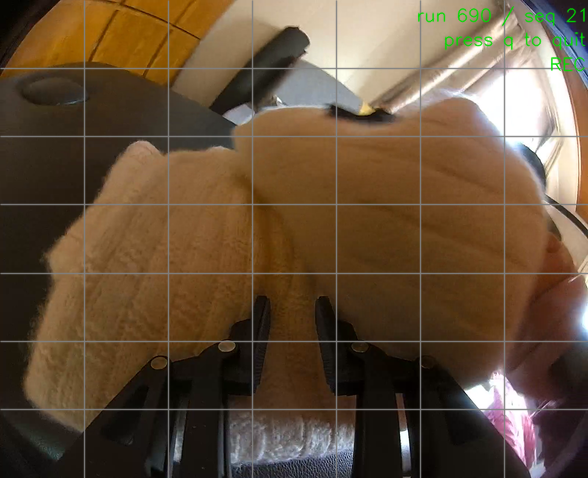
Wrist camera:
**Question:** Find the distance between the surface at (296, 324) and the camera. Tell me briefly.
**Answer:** Close to 10.7 centimetres.

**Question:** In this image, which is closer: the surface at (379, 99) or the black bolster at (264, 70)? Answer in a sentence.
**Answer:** The black bolster at (264, 70) is nearer.

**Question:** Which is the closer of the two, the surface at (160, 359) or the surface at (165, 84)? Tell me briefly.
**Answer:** The surface at (160, 359), it seems.

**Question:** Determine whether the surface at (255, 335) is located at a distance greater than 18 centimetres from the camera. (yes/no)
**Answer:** No

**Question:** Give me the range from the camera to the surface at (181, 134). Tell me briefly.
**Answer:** Close to 25.8 centimetres.

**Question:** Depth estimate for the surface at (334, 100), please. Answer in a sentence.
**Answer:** The surface at (334, 100) sits about 86.2 centimetres away.

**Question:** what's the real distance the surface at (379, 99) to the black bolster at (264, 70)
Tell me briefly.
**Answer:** Approximately 68.3 centimetres.

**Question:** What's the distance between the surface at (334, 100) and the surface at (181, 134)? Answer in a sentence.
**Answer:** I get 86.3 centimetres.

